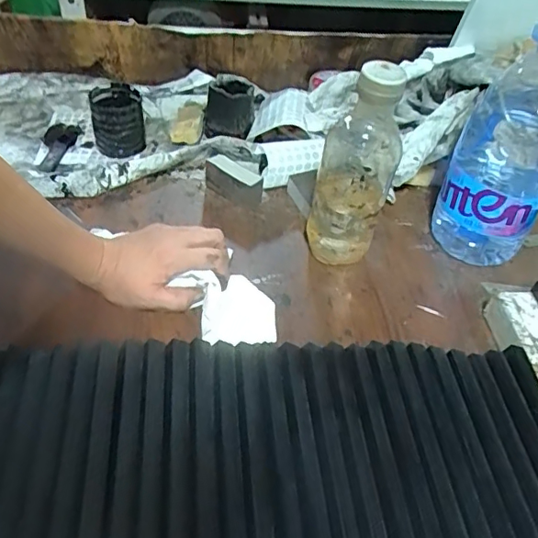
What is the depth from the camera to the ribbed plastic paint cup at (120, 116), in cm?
69.7
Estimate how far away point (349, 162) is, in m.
0.490
